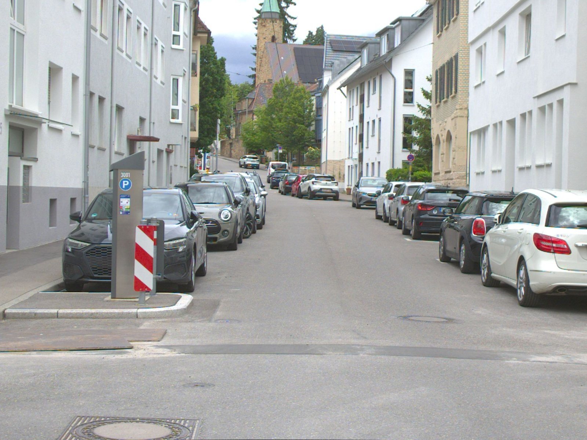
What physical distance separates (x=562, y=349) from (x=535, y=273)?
13.8 ft

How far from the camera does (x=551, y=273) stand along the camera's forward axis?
15919 millimetres

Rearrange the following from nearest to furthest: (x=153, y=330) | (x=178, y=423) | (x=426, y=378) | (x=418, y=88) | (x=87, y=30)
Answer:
1. (x=178, y=423)
2. (x=426, y=378)
3. (x=153, y=330)
4. (x=87, y=30)
5. (x=418, y=88)

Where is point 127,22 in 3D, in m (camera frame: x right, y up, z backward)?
(-4.48, 5.30, -33.85)

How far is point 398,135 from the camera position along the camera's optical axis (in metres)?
77.8

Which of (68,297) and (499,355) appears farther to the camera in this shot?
(68,297)

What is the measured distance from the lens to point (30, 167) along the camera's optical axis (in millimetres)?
22472

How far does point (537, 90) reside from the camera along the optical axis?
35.4m

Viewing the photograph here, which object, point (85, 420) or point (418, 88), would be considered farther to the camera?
point (418, 88)

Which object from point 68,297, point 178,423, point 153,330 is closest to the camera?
point 178,423

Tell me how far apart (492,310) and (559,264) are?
3.32ft

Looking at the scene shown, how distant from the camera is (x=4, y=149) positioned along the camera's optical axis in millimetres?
20392

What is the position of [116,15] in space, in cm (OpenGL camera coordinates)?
(-464, 533, -3293)

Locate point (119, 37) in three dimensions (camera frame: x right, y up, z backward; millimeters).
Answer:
(-4570, 4766, -32970)

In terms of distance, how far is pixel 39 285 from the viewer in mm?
16754

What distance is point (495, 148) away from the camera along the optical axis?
43901 millimetres

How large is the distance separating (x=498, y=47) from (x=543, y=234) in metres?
27.3

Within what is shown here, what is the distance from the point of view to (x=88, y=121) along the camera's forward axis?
92.5 feet

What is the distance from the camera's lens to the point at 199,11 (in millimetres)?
55369

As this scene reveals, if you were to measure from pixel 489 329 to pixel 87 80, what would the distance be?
16364mm

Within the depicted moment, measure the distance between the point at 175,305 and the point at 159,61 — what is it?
27.9 m

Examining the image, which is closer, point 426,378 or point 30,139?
point 426,378

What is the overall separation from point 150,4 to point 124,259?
2396 centimetres
